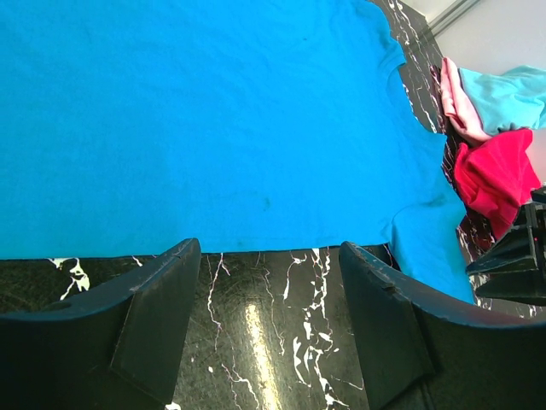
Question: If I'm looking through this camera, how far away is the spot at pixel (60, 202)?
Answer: approximately 8.3 inches

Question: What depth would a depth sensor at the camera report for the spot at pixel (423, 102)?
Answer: approximately 24.0 inches

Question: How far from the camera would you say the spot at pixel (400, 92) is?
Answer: approximately 21.2 inches

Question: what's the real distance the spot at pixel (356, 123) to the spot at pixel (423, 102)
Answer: approximately 9.9 inches

